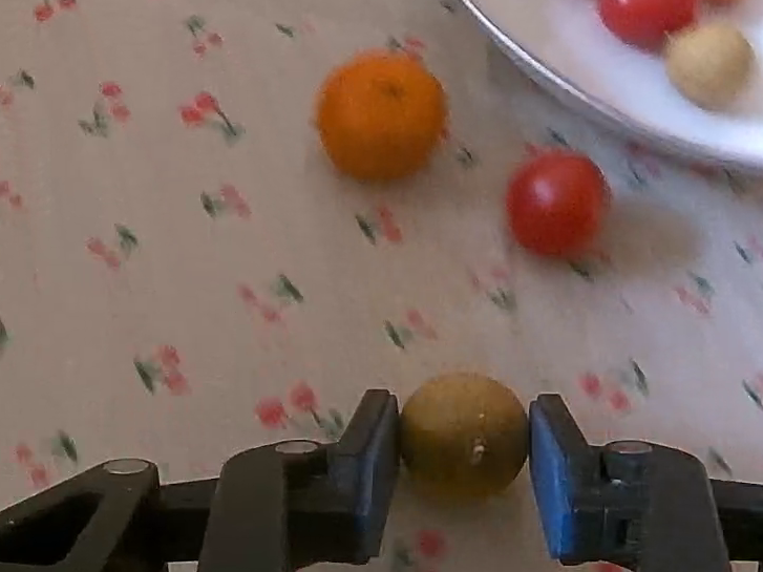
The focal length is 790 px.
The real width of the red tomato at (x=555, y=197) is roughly 2.7 cm.
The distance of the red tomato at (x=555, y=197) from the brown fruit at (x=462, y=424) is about 7.4 cm.
